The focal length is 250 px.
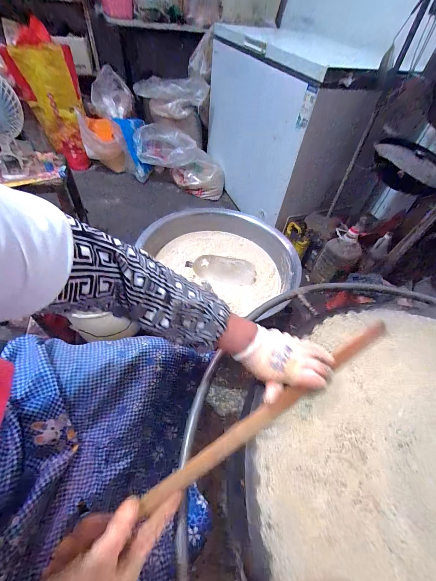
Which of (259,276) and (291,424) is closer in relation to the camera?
(291,424)

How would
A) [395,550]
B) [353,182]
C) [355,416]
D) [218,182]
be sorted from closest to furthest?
[395,550]
[355,416]
[353,182]
[218,182]

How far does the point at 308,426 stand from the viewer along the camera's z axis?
38.2 cm

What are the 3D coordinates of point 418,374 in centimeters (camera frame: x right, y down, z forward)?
(36.0, 15.1, 44.9)

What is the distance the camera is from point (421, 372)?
0.45 metres

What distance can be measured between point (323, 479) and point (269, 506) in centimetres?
8.3

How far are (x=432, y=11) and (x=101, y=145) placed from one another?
5.506 feet

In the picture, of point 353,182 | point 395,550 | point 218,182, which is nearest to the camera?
point 395,550

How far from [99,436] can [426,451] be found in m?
0.50

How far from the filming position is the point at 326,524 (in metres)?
0.31

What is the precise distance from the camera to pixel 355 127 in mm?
1044

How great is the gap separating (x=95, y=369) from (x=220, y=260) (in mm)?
533

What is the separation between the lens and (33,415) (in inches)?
14.81

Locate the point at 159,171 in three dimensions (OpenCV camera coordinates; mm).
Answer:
(-391, -797, 1676)

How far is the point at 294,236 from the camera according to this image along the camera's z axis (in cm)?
123.7

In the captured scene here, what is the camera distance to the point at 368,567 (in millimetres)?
292

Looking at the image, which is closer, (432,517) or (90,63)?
(432,517)

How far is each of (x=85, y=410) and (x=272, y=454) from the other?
0.30 m

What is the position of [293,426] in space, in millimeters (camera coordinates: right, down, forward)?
(115, 207, 380)

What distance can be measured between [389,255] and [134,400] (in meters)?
1.13

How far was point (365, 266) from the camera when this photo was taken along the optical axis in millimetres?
1147

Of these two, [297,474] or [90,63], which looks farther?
[90,63]

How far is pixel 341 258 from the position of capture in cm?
116.6
